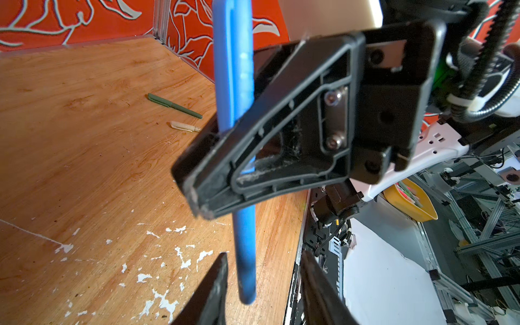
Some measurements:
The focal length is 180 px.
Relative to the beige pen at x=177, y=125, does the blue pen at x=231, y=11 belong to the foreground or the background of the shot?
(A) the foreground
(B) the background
A

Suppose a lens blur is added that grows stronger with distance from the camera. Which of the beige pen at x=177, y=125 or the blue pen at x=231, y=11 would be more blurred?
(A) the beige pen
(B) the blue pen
A

